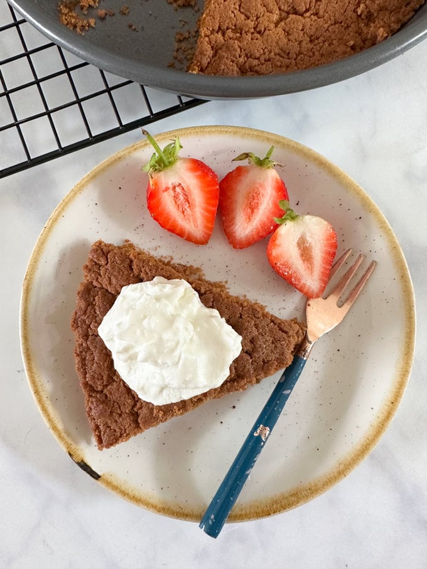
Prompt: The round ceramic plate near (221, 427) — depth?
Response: About 0.351 metres

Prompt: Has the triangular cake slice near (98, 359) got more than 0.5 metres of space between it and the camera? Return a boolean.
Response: False

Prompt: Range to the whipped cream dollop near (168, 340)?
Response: About 0.324 metres

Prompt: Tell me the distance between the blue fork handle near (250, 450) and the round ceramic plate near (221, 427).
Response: About 0.018 metres

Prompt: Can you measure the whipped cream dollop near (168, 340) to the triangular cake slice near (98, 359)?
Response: About 0.036 metres

